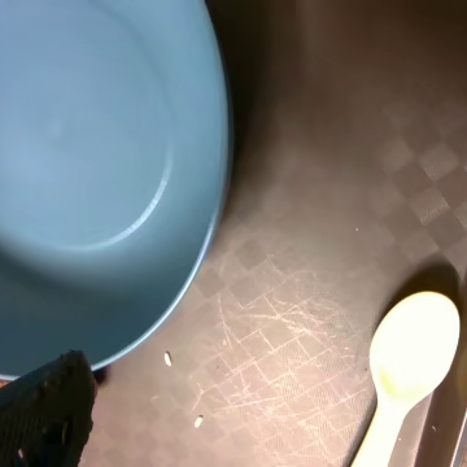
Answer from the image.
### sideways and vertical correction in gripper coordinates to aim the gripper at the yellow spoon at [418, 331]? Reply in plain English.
Aligning the claw with the yellow spoon at [418, 331] in the gripper's own frame takes 5.1 cm to the right and 3.6 cm down.

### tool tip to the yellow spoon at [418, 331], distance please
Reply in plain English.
From the fingertips, the distance to the yellow spoon at [418, 331] comes to 9.1 cm.

